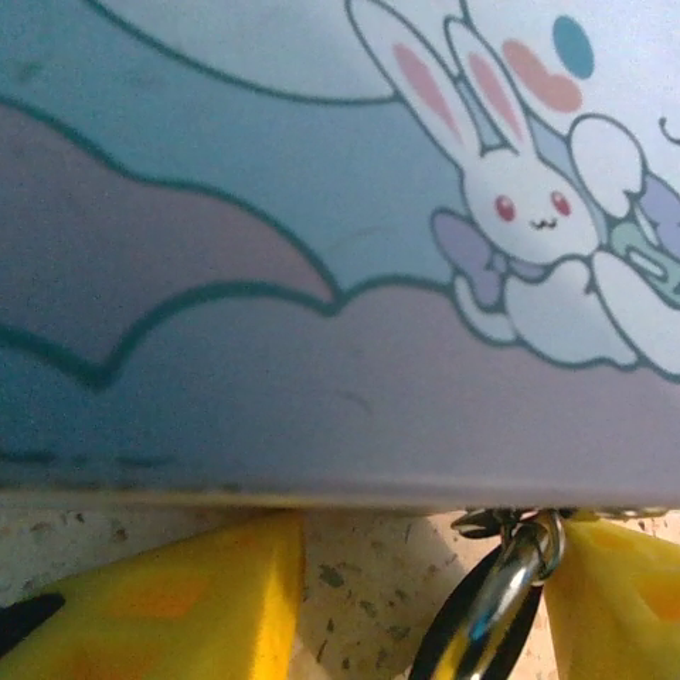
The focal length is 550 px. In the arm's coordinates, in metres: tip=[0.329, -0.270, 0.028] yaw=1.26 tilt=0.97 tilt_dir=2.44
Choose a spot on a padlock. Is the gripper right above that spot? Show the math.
Padlock: pixel (496, 602)
Spot straight below the gripper: (380, 544)
Gap right in the image: about 0.004 m
Gap up in the image: about -0.008 m
Image right, in the arm's axes = (cos(yaw), sin(yaw)) = (cos(1.26), sin(1.26)) = (0.306, 0.952)
Image up, in the arm's axes = (-sin(yaw), cos(yaw)) = (-0.952, 0.306)
Move = gap right * image right + gap up * image up = 0.004 * (0.306, 0.952) + (-0.008) * (-0.952, 0.306) = (0.009, 0.001) m
New position = tip + move = (0.329, -0.270) + (0.009, 0.001) = (0.338, -0.269) m
Distance to move = sqrt(0.009^2 + 0.001^2) = 0.009 m
Lined up (within 0.02 m)? 0.009 < 0.02, so yes
